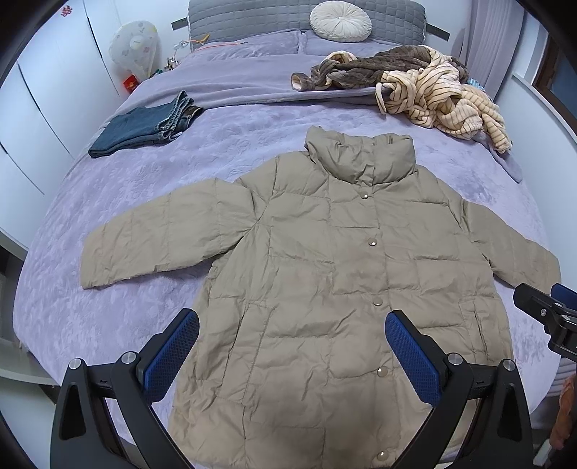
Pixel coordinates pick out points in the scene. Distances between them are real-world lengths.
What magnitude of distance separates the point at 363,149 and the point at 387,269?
249 mm

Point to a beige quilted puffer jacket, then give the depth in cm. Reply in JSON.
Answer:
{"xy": [324, 260], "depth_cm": 34.3}

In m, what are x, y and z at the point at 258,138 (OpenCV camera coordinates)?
(-0.080, -0.266, 0.501)

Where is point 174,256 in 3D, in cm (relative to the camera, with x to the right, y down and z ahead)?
(-19.5, 1.6, 33.9)

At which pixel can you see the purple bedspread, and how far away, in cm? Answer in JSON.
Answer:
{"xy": [109, 291], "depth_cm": 33.6}

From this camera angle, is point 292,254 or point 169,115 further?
point 169,115

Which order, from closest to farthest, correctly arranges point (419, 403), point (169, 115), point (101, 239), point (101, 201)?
point (419, 403), point (101, 239), point (101, 201), point (169, 115)

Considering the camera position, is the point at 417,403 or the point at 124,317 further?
the point at 124,317

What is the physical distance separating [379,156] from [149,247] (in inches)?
18.90

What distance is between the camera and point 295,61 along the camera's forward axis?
70.1 centimetres

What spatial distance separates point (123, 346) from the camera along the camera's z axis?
28.4cm

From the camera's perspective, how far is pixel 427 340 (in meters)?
0.073

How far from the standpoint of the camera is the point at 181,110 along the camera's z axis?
0.541 metres

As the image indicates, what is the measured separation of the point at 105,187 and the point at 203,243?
0.428m

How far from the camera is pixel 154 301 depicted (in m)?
0.331

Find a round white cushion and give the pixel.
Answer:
(341,20)

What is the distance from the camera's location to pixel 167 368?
0.071 metres

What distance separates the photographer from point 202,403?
0.769 ft

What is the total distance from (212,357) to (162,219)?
26.4 centimetres

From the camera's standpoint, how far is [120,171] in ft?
1.553
